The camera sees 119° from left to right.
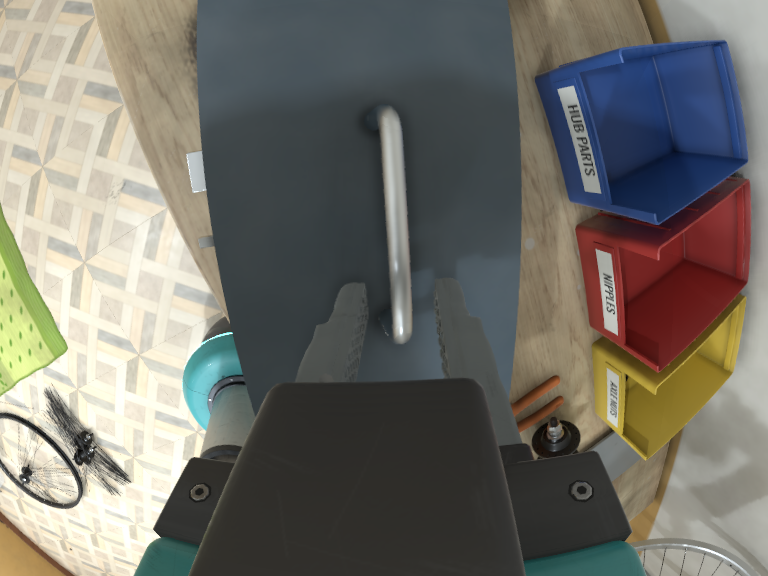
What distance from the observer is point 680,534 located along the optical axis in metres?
0.638

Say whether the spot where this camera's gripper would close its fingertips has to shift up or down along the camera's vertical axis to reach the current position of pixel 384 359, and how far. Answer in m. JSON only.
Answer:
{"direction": "down", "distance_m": 0.040}

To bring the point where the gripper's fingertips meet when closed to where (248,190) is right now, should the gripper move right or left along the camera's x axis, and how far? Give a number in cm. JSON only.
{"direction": "left", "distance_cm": 7.7}

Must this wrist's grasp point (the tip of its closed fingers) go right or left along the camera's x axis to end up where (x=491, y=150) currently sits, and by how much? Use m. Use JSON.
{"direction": "right", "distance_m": 0.055}

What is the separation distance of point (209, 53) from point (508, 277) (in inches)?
8.58

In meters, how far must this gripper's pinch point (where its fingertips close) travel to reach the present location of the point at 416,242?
0.048

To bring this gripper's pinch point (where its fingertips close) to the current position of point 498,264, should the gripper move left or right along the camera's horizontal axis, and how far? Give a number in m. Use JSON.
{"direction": "right", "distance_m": 0.063}

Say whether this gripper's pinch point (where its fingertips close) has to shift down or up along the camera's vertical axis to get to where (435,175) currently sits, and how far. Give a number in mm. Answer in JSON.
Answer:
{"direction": "up", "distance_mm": 66}

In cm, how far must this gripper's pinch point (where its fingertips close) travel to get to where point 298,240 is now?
6.4

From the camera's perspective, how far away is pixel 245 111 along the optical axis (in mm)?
162

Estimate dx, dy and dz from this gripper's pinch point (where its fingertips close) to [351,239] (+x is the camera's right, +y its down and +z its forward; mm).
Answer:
(-25, -30, 27)

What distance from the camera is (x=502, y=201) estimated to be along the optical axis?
8.23 inches

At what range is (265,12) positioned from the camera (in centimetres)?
14.7

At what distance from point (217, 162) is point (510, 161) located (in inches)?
6.47

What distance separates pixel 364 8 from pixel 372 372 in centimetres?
21.2

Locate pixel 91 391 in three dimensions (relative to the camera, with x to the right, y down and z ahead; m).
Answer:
(-1.202, 0.425, 1.137)

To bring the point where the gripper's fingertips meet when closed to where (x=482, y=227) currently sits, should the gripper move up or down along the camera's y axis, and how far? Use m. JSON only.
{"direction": "up", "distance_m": 0.040}

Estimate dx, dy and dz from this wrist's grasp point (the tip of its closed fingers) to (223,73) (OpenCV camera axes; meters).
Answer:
(-0.089, -0.113, -0.016)

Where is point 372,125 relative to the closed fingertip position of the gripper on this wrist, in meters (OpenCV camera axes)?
(-0.013, -0.083, -0.001)

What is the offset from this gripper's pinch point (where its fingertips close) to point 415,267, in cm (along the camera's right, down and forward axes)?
(1.0, -1.6, 4.0)
